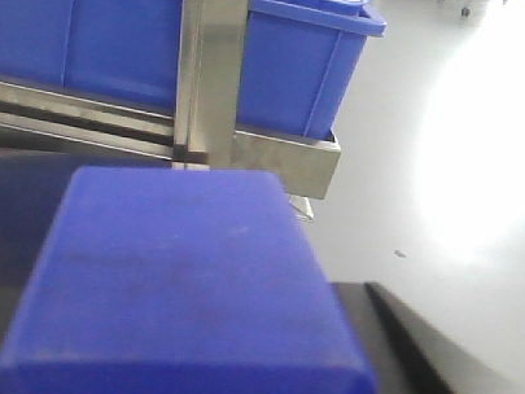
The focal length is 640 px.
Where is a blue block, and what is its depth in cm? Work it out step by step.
Pixel: (180, 350)
Opposite edges: (11, 327), (349, 327)
Size in pixels = 349 - 11 = 338 px
Physical size ≈ 4.0 cm
Distance = focal length * physical size / size in pixels = 640 * 4.0 / 338 = 7.6 cm
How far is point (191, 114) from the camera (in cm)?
66.9
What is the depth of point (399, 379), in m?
0.09
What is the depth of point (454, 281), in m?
1.70
